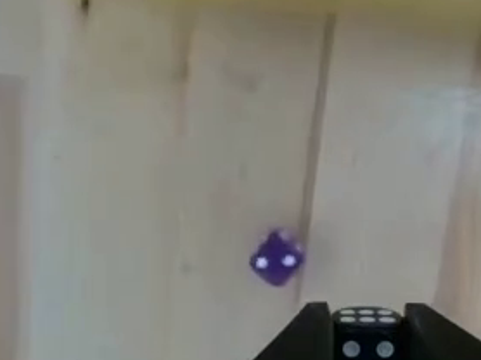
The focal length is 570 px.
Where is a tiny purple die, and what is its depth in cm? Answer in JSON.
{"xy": [275, 258], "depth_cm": 17.0}
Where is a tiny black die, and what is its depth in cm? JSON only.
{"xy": [364, 353], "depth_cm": 10.1}
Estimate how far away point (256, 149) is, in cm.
17.8
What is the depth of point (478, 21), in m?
0.170
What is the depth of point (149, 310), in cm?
18.7
